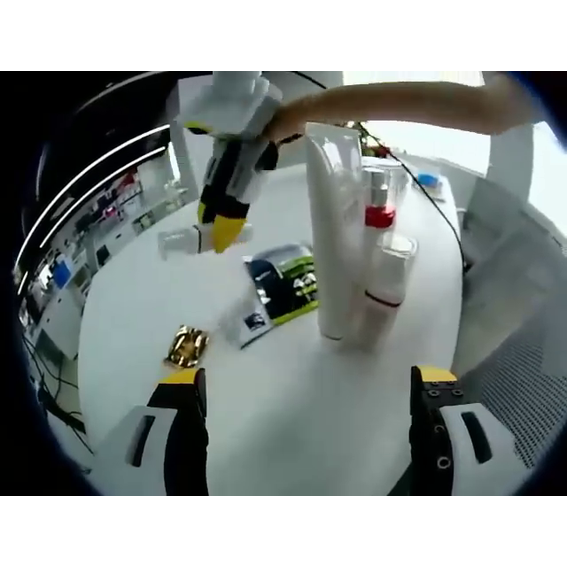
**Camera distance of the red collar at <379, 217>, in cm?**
11.8

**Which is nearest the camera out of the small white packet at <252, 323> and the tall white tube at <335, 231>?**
tall white tube

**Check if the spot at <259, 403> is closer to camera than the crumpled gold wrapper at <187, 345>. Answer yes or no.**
Yes.

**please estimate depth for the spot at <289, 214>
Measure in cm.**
44.3

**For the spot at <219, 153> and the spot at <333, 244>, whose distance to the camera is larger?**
spot at <219, 153>

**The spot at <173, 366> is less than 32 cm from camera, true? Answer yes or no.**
Yes.

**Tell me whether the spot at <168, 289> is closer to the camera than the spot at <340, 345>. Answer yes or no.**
No.

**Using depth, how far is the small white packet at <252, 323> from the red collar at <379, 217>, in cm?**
17.7

